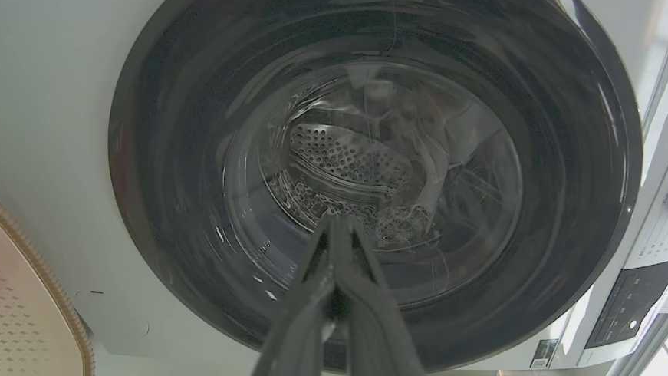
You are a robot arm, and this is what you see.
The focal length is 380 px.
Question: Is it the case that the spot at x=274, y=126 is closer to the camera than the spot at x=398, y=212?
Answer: yes

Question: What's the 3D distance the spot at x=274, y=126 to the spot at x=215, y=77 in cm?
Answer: about 7.5 cm

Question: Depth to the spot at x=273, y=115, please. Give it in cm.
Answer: about 38.1 cm

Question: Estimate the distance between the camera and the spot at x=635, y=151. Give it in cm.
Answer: about 31.6 cm

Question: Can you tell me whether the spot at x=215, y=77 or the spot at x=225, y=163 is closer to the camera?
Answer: the spot at x=215, y=77

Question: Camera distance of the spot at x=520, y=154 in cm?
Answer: about 35.4 cm

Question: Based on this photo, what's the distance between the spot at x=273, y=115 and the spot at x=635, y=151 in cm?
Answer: about 32.7 cm

